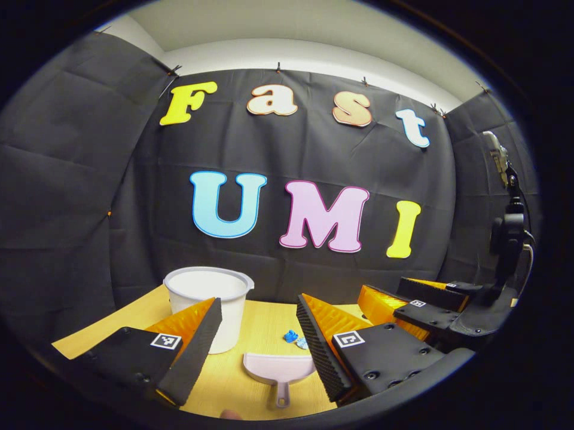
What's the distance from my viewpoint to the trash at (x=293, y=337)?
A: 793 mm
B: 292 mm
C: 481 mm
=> C: 481 mm
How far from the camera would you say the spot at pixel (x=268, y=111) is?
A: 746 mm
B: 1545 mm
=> A: 746 mm
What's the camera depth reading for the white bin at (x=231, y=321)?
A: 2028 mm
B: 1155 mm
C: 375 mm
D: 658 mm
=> C: 375 mm
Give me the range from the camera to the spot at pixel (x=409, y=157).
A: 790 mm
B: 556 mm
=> A: 790 mm
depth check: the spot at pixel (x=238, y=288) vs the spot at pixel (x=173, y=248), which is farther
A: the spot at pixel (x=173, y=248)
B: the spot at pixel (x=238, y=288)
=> A: the spot at pixel (x=173, y=248)
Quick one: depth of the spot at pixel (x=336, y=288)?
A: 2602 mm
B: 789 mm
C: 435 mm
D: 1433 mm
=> B: 789 mm
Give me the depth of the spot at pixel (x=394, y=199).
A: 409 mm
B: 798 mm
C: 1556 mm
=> B: 798 mm
